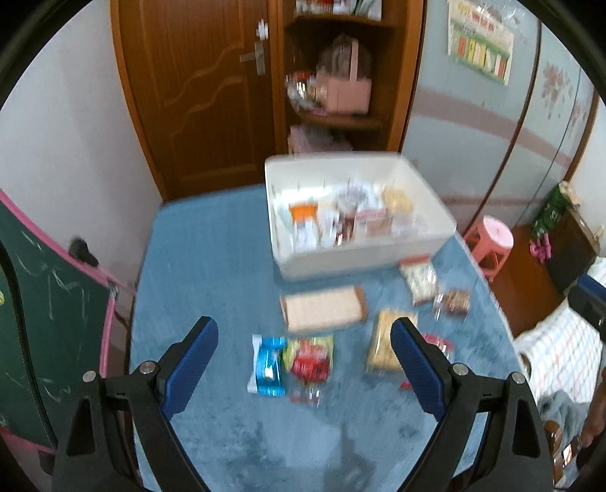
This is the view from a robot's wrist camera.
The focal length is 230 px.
Where in the image do you see the white bin, and how far from the camera (in cm)? Don't guess: give missing if it isn't shown.
=> <363, 257>, 35 centimeters
What distance is the table at <211, 272> from the camera at? [cm] Round it. Don't guess: give missing if it isn't shown.
=> 39 centimeters
